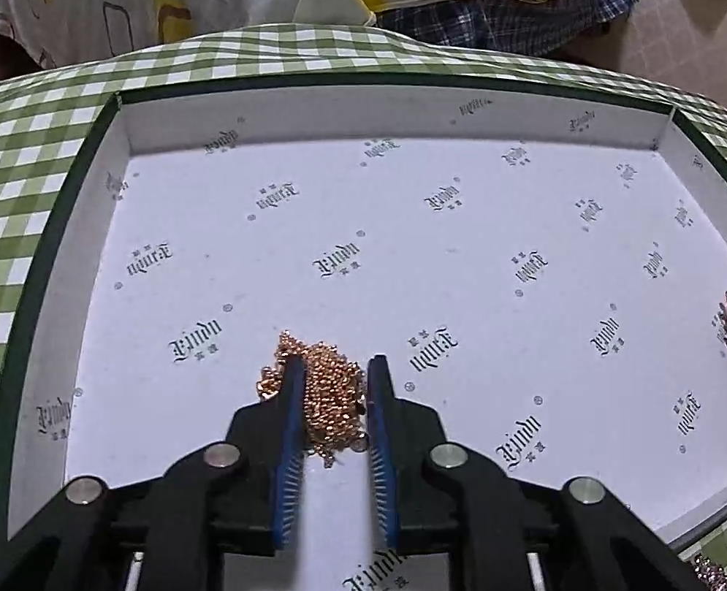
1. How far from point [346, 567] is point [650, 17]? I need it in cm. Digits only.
174.0
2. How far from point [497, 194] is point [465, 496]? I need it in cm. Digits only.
15.5
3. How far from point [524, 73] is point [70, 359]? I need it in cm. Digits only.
29.6
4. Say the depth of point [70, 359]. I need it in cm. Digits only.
12.3
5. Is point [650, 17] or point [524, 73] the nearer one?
point [524, 73]
